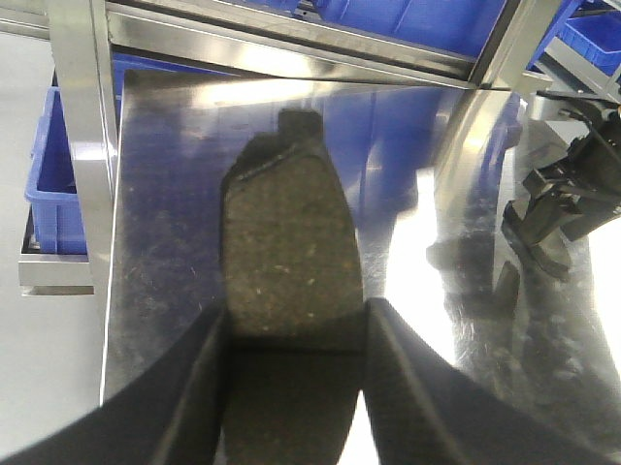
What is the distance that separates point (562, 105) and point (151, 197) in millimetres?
403

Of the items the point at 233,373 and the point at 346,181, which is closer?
the point at 233,373

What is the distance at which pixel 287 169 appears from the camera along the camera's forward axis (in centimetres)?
10.3

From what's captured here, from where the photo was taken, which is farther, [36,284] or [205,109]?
[36,284]

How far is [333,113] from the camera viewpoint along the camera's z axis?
2.104ft

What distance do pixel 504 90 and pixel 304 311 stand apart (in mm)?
800

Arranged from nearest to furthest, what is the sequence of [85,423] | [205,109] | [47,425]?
[85,423], [205,109], [47,425]

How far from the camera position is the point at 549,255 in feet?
1.661

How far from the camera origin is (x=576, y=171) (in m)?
0.479

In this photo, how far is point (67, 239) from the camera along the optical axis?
0.908 meters

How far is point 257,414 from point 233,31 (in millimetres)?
608

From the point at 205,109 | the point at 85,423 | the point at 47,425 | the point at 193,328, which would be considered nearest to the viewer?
the point at 85,423

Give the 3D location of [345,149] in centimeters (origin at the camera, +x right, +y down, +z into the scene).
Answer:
(5.8, -7.6, 58.7)

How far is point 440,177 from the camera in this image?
0.579 meters

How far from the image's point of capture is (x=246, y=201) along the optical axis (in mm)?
105

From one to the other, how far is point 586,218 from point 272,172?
1.604ft

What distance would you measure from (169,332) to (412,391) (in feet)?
1.037

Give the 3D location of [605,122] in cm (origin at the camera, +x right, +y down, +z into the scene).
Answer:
(28.9, -8.3, 45.1)

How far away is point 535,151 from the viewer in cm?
66.6

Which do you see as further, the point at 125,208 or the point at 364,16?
the point at 364,16

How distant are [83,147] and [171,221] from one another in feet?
1.040

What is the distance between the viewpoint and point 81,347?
122.9 cm

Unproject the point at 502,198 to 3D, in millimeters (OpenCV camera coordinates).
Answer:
(241, -15, 569)
